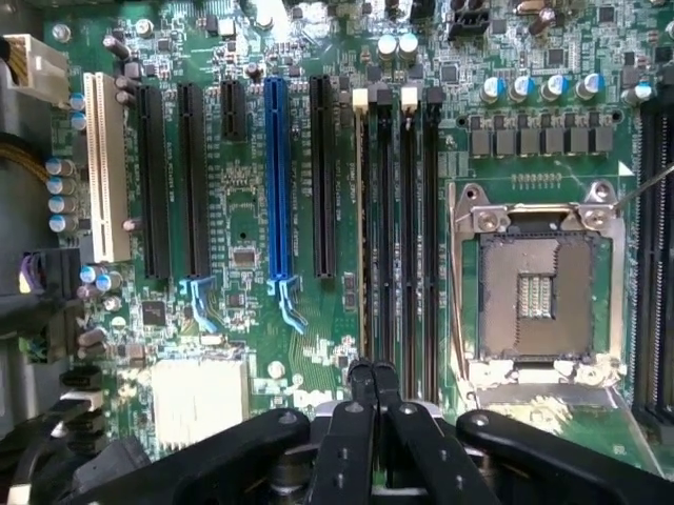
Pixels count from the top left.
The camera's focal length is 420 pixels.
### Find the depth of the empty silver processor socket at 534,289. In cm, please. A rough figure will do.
Its depth is about 19 centimetres.

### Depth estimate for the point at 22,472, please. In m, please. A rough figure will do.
It's about 0.17 metres away.

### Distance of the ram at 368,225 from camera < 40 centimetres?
Yes

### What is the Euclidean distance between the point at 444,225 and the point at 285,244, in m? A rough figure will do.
Just about 0.07 metres.

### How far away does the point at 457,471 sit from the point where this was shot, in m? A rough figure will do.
Maybe 0.08 metres.

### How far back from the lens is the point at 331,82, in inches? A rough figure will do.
Around 7 inches.

